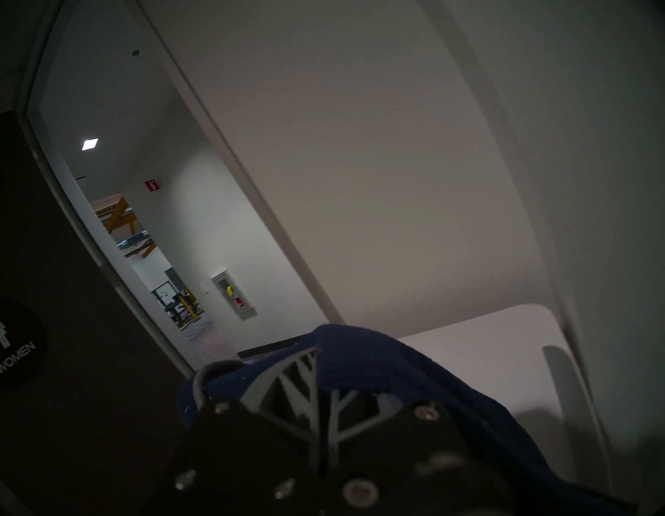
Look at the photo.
the camera and the spot at pixel 140,128 more than 110 cm apart? Answer: yes
Is the spot at pixel 560,116 more remote from the camera than the spot at pixel 144,64? Answer: no
Give me the range from the camera to the spot at pixel 317,102. Measure in centimeters. Answer: Approximately 50.3 cm.
Please tell me the depth of the spot at pixel 109,191 as seen from the camera. Measure in centimeters. Answer: That's 304.4 cm.
Let me know the depth of the spot at pixel 108,31. Measure in centimeters. Answer: Around 117.6 cm.
What distance is the spot at pixel 331,220 from the camera at in centimeters? Answer: It's about 59.8 cm away.
